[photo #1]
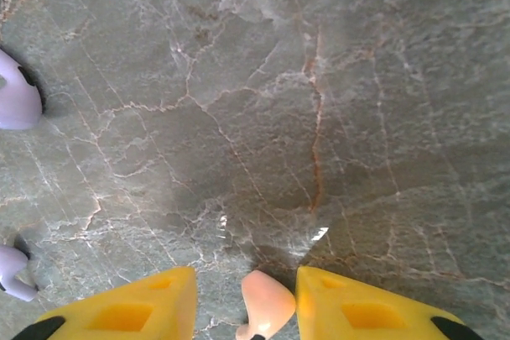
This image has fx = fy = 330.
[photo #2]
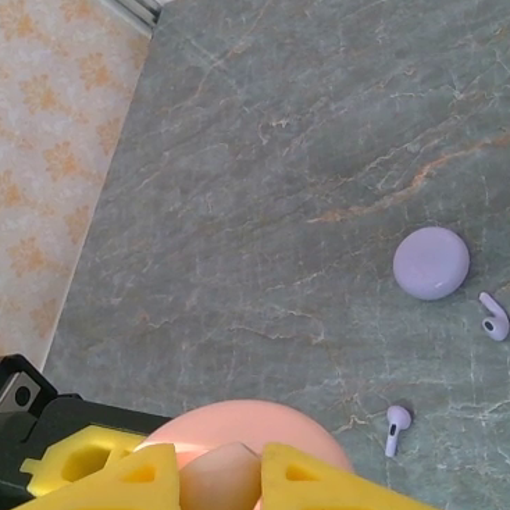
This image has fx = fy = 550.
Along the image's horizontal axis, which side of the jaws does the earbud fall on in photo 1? left
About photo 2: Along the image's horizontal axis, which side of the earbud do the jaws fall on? left
